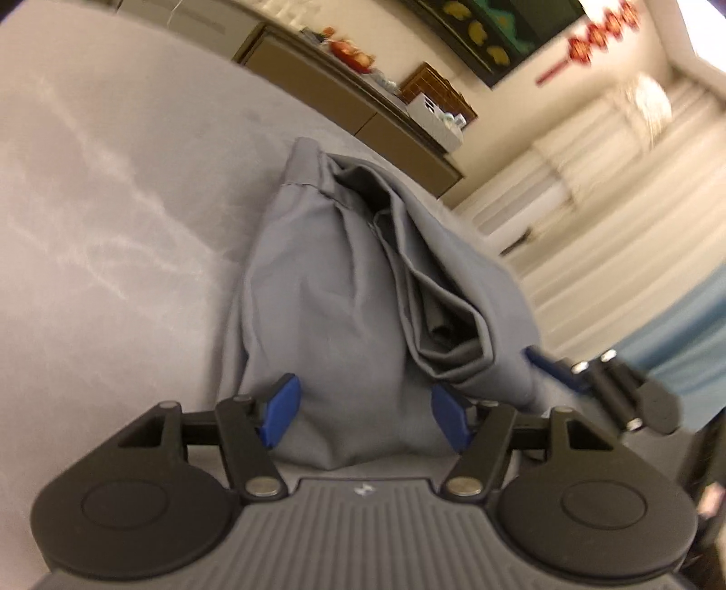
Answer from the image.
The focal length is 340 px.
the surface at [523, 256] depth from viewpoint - 193.4 centimeters
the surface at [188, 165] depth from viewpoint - 21.8 centimeters
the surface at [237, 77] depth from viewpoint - 36.4 centimeters
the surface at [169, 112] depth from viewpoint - 23.1 centimeters
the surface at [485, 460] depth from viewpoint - 6.9 centimeters
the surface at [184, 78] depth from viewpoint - 27.5 centimeters
